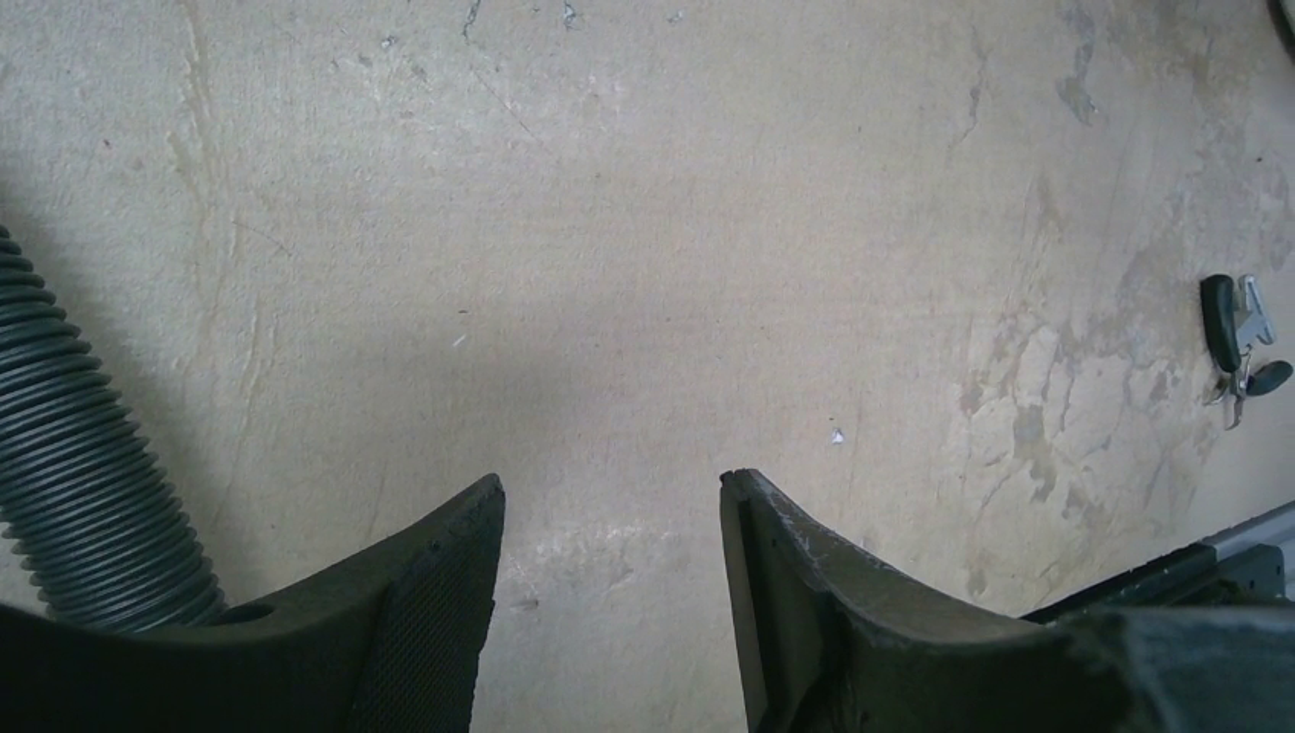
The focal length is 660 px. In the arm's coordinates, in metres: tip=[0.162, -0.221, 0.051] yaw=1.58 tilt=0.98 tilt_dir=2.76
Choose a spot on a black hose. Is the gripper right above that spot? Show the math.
Black hose: at (101, 530)
Spot straight below the gripper: (552, 466)
Gap right in the image ≈ -0.095 m
Gap up in the image ≈ -0.005 m
Image right, in the arm's axes = (cos(yaw), sin(yaw)) = (cos(1.58), sin(1.58)) = (-0.009, 1.000)
Image up, in the arm's axes = (-sin(yaw), cos(yaw)) = (-1.000, -0.009)
Move = gap right × image right + gap up × image up = -0.095 × (-0.009, 1.000) + (-0.005) × (-1.000, -0.009) = (0.006, -0.095) m
Target = tip + move = (0.162, -0.221) + (0.006, -0.095) = (0.168, -0.316) m
Distance to move = √(0.006² + (-0.095)²) = 0.095 m
Lined up (within 0.02 m)? 0.095 ≥ 0.02, so no
